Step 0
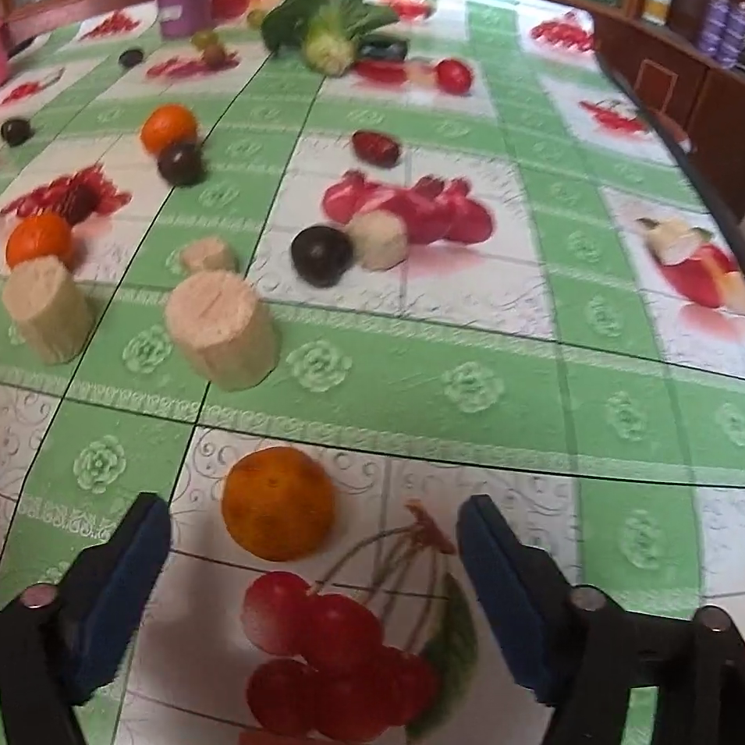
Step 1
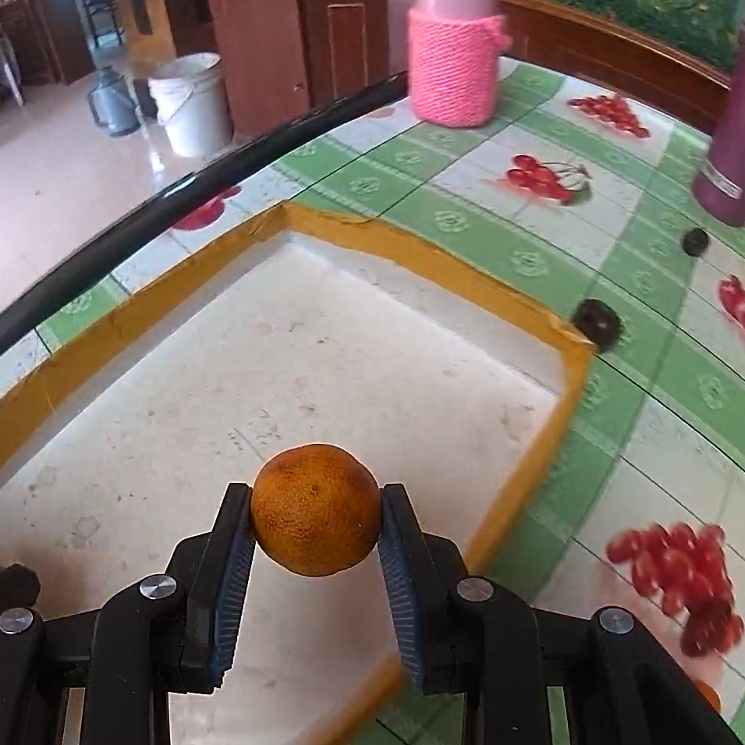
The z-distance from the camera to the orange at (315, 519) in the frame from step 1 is 100 mm.
